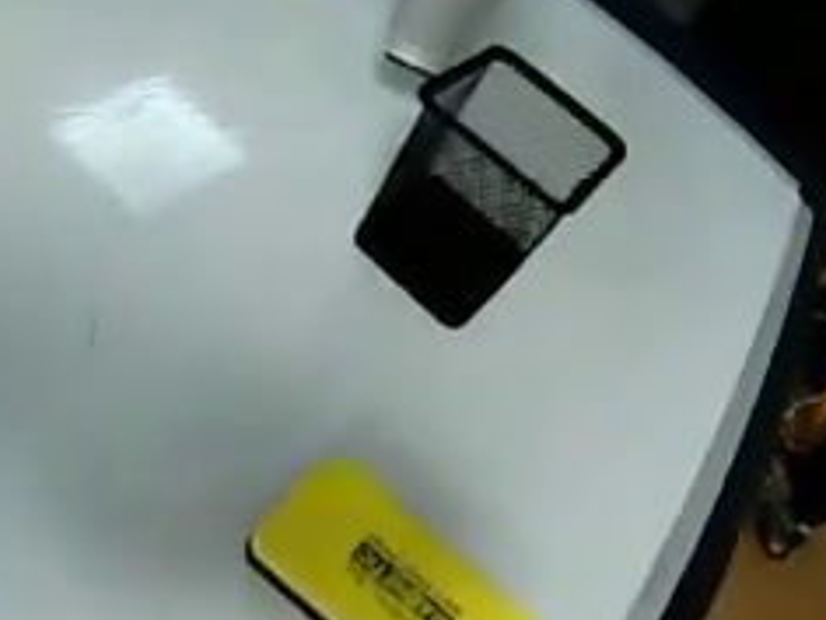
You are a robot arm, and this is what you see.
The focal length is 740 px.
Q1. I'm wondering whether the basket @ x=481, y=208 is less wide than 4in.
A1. yes

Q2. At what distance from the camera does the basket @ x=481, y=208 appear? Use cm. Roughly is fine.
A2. 29cm

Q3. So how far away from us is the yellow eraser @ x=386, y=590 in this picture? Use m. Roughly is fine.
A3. 0.25m

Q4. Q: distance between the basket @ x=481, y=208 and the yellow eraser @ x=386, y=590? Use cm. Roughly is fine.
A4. 16cm

